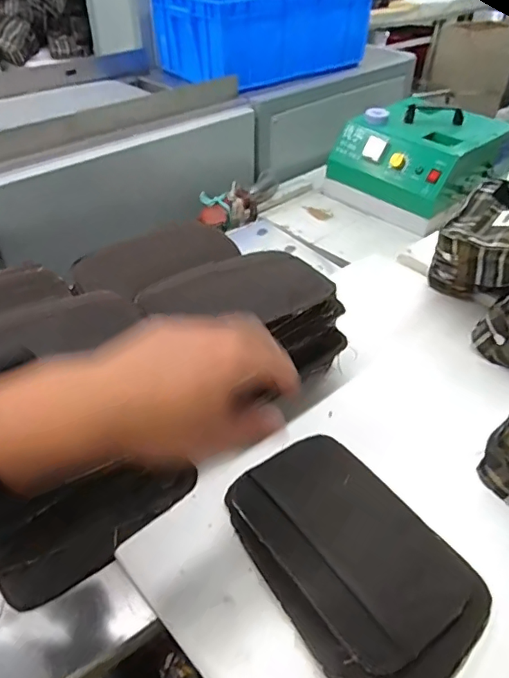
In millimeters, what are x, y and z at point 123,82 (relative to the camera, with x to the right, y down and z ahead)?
(-369, -726, 1407)

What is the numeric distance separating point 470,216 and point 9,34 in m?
1.59

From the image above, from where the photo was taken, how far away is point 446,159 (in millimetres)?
1069

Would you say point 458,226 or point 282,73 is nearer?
point 458,226

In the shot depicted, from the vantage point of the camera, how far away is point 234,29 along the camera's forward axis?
47.13 inches

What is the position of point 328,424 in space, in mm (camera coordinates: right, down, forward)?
(82, 94, 563)

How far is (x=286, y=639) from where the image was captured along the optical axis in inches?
15.99

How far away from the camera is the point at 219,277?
21.34 inches

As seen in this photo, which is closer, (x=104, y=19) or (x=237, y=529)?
(x=237, y=529)

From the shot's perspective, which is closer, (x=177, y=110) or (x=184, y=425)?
(x=184, y=425)

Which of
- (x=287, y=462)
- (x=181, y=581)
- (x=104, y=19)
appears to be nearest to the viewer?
(x=181, y=581)

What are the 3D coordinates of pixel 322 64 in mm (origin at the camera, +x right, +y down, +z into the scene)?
(189, -768, 1400)

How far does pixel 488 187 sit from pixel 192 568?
667 mm

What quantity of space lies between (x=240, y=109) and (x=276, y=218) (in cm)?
26.2

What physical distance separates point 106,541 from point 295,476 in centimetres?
18.4

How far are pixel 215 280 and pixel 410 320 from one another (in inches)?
12.29

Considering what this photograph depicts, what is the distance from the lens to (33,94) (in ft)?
4.17

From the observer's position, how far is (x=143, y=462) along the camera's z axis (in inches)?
10.72

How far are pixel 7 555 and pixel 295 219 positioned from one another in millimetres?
934

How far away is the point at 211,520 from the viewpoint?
18.77 inches

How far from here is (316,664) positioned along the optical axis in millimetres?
395

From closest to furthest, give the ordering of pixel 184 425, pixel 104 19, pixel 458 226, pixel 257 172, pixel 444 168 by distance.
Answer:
pixel 184 425 → pixel 458 226 → pixel 444 168 → pixel 257 172 → pixel 104 19

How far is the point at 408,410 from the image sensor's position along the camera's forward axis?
1.939ft
